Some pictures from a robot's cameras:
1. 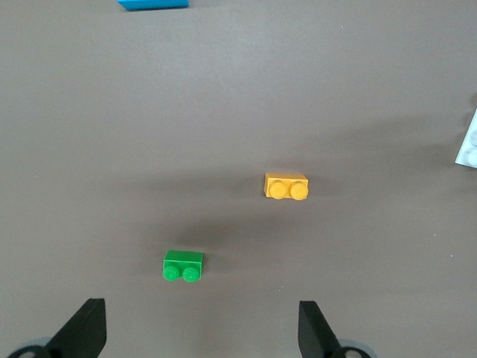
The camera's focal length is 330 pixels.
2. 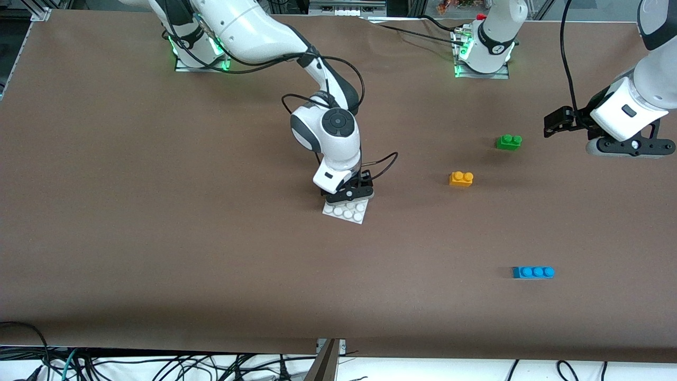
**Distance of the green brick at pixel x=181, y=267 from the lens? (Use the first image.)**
53.1 centimeters

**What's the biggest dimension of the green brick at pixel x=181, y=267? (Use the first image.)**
6.4 centimeters

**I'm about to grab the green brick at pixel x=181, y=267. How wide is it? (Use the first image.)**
4.5 centimeters

